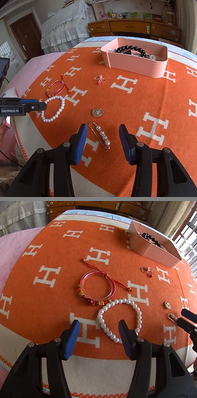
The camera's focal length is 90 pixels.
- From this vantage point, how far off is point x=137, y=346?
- Around 7.2 centimeters
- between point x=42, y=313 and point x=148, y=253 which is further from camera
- Point x=148, y=253
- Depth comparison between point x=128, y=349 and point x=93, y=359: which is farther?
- Point x=93, y=359
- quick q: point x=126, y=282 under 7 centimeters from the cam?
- No
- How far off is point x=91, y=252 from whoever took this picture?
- Around 18.1 centimeters
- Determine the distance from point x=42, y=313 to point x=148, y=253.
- Around 26.5 centimeters
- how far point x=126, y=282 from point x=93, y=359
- Around 14.2 centimeters
